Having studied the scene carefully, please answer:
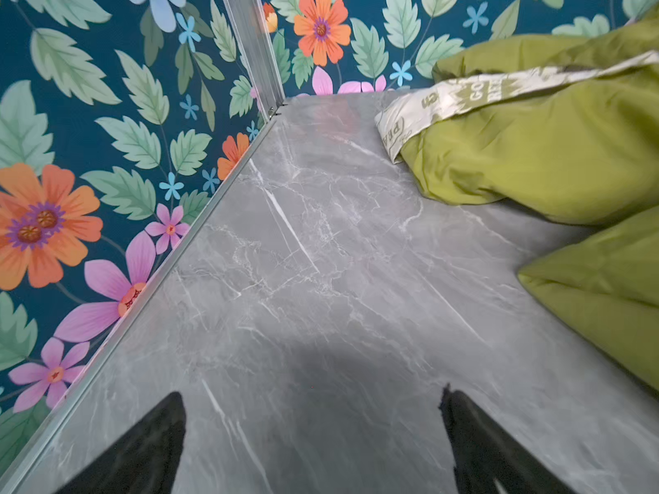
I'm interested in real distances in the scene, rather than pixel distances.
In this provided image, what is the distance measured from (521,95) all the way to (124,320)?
0.408 metres

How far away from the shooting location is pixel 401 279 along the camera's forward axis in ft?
0.704

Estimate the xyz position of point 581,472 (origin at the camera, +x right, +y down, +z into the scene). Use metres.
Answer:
(0.120, 0.100, 0.135)

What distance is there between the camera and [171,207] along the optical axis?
35.3cm

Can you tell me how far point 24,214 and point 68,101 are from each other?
0.101m

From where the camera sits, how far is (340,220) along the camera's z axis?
0.870 feet

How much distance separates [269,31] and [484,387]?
1.691 feet

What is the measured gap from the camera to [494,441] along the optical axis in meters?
0.070

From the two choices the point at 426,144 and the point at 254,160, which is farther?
the point at 254,160

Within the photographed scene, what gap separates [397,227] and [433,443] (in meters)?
0.151

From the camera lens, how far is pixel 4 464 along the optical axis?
217 mm

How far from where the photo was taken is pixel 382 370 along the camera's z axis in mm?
177

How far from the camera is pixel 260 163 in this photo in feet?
1.161

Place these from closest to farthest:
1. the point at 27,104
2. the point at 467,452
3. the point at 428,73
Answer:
the point at 467,452 → the point at 27,104 → the point at 428,73

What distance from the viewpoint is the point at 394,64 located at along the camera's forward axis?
0.419 metres

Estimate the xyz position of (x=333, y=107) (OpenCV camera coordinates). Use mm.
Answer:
(4, -191, 408)

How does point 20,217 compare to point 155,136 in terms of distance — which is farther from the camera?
point 155,136

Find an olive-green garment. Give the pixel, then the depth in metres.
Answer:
(580, 149), 0.190 metres
